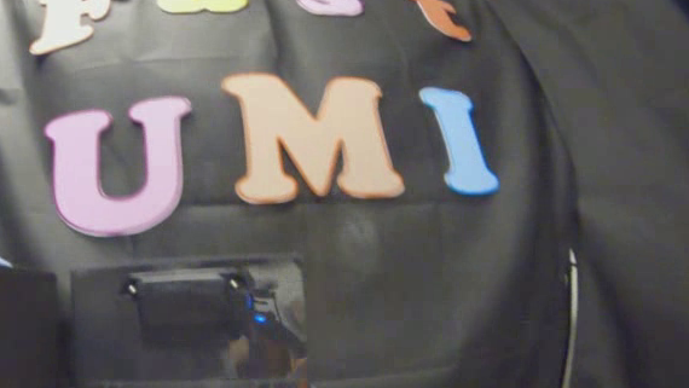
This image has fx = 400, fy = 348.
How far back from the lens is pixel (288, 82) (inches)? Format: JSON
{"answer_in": 30.2}
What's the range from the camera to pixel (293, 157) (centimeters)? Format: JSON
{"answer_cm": 71.2}
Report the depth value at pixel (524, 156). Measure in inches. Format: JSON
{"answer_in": 35.1}
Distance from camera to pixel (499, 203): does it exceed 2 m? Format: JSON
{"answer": false}
